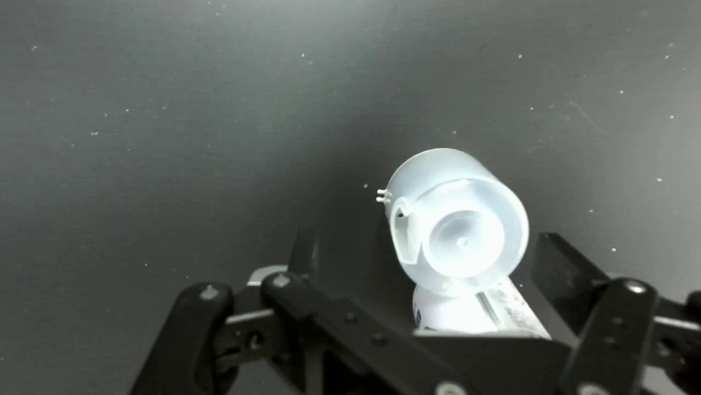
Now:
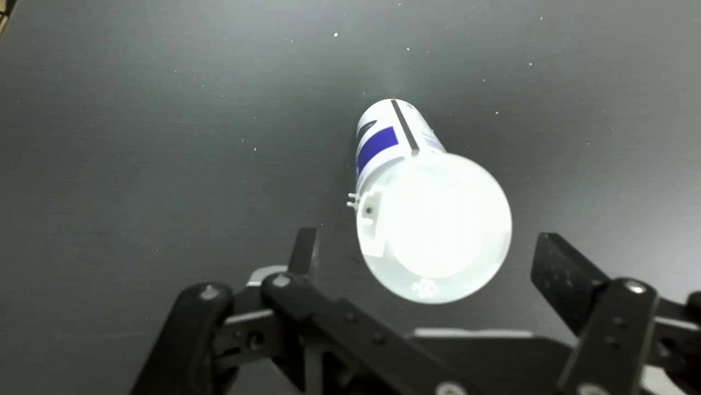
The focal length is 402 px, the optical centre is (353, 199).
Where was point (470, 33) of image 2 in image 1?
[564, 152]
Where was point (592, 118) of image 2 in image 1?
out of view
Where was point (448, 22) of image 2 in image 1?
[530, 144]
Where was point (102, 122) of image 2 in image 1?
[59, 340]
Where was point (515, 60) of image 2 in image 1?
[636, 178]
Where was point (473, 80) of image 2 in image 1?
[575, 213]
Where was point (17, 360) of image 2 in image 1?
out of view
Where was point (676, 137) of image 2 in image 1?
out of view
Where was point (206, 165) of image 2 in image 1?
hidden
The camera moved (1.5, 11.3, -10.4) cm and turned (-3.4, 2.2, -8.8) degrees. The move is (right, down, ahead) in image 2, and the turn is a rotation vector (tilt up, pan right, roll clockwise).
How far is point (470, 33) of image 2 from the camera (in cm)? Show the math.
Match in image 1: (564, 152)
Lens distortion: small
With the camera's turn undone = (564, 152) rotated by (3.4, -2.2, 8.8) degrees = (552, 160)
Disparity in y = 160 - 33 = 127 px
Pixels from centre = 160 - 199 = -39 px
Depth = (focal length * move down - pixels from centre * move ahead) / disparity = (402 * 11.3 - (-39) * (-10.4)) / 127 = (4542.6 - 405.6) / 127 = 4137 / 127 = 32.6 cm
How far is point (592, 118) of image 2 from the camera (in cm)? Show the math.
Match in image 1: out of view, so can't triangulate
Estimated depth ≈ 35.0 cm
